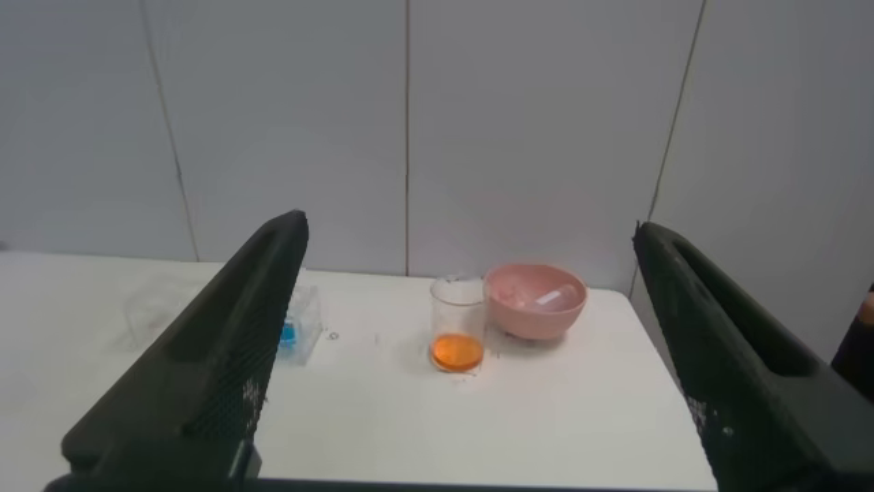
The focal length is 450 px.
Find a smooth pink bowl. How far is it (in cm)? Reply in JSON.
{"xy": [514, 280], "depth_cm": 70.8}
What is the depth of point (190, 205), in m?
0.80
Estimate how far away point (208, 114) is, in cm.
71.9
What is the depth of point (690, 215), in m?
0.71
